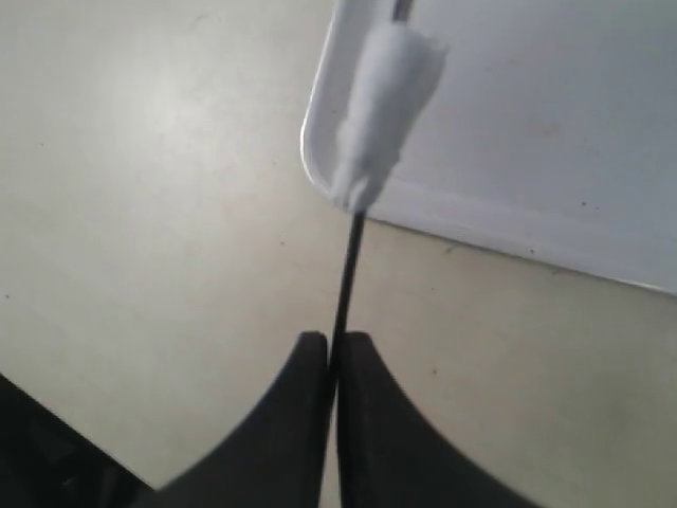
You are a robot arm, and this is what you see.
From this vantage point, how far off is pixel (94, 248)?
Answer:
29.0cm.
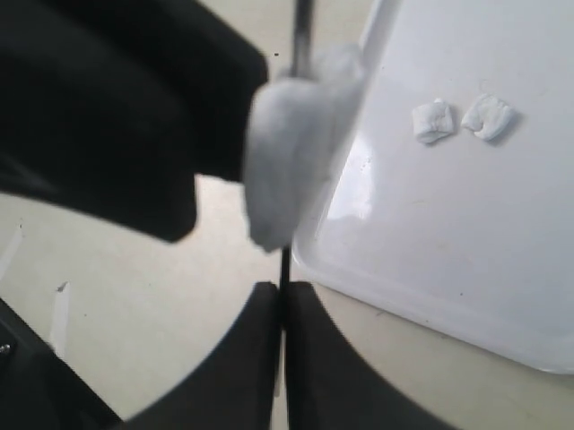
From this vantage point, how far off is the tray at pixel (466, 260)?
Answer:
26.7cm.
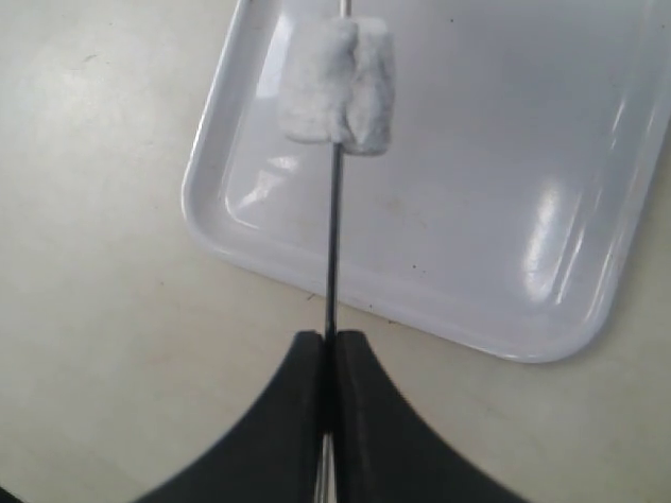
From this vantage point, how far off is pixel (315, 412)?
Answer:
8.5cm.
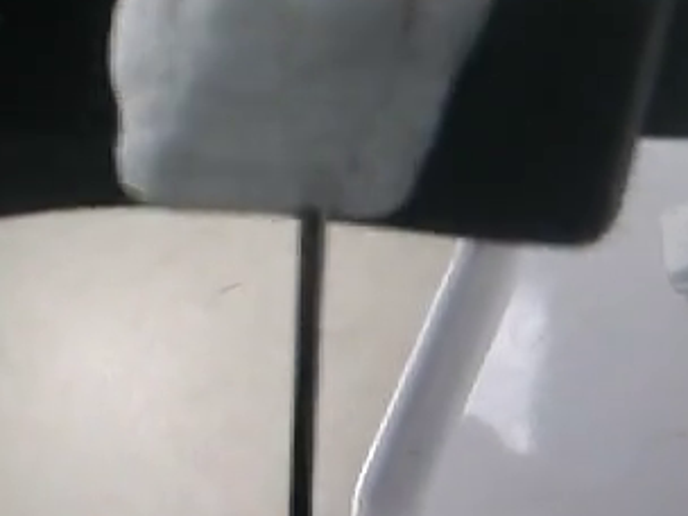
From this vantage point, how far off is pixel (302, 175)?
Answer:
9.2cm.
